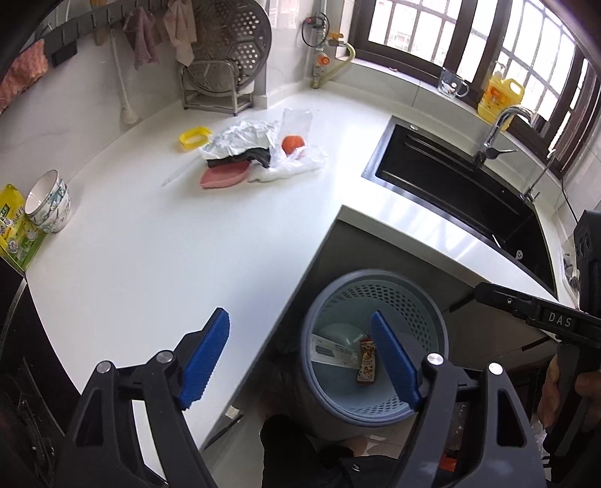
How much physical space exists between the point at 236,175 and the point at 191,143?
0.707 feet

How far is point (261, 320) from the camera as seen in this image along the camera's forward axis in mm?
261

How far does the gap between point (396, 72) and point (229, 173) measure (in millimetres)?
764

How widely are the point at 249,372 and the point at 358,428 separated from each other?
16.19 inches

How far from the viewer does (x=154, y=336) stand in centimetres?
23.0

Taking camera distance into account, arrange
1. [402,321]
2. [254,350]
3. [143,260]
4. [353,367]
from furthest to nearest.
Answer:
[353,367], [402,321], [143,260], [254,350]

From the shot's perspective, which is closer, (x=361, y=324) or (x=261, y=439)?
(x=361, y=324)

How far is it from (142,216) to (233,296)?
23.0 cm

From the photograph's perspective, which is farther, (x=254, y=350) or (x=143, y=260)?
(x=143, y=260)

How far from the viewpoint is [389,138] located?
0.538 meters

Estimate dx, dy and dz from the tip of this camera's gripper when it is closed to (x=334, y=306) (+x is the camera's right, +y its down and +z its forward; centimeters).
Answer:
(6.7, 7.3, 31.0)

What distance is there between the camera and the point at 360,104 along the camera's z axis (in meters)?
0.664

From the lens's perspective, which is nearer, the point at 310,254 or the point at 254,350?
the point at 254,350

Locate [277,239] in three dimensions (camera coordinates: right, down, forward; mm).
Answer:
(-32, -17, 325)

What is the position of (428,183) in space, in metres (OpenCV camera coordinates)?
(0.459, -0.243, 0.704)

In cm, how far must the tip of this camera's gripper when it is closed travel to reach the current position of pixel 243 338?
14.8

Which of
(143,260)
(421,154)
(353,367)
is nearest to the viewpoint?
(143,260)

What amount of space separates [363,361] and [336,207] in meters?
0.372

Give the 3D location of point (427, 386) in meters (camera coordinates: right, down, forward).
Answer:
(0.045, 0.048, 0.062)

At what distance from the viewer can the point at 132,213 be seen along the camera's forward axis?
1.074 ft

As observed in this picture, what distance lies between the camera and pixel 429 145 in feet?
1.988

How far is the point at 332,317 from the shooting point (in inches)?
19.15

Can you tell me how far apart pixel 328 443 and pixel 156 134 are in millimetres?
1298

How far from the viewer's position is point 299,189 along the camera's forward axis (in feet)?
1.264

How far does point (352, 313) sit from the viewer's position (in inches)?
19.49

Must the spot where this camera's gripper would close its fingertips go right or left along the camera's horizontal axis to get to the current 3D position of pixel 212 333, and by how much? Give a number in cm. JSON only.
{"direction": "left", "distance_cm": 3.9}

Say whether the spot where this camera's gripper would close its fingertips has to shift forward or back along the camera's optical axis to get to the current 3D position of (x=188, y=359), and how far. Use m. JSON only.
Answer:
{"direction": "back", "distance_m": 0.058}
